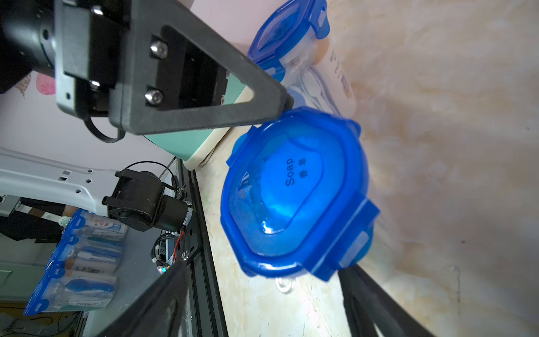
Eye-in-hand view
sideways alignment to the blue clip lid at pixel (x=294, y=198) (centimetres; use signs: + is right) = 1.4
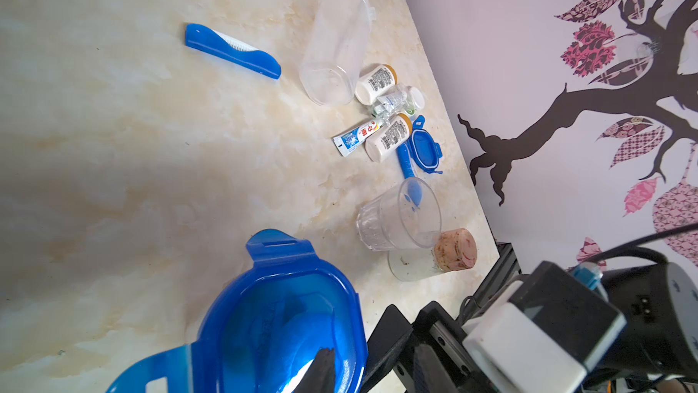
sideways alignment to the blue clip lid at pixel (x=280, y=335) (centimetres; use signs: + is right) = -4.2
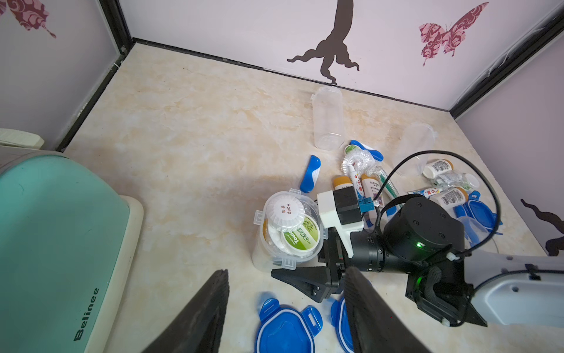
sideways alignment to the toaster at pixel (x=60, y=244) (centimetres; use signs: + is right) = -19.8
